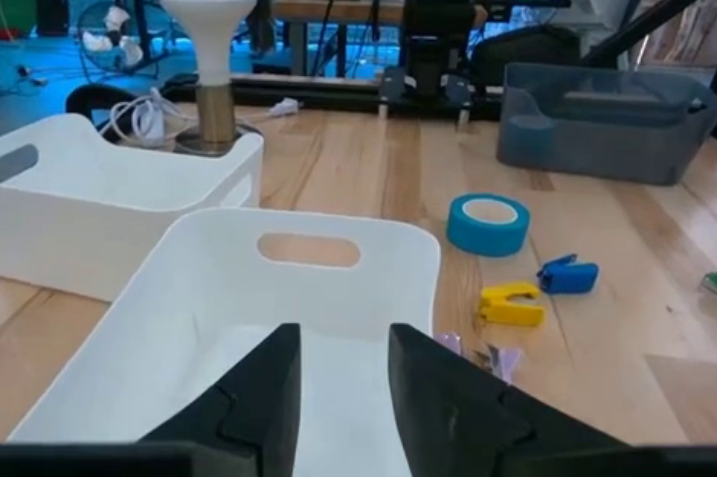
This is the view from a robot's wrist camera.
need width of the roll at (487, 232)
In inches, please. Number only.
2.3

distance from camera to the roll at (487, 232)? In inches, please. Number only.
14.9

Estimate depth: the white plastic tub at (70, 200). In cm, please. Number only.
28.3

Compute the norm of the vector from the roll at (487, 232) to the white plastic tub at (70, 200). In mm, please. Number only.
291

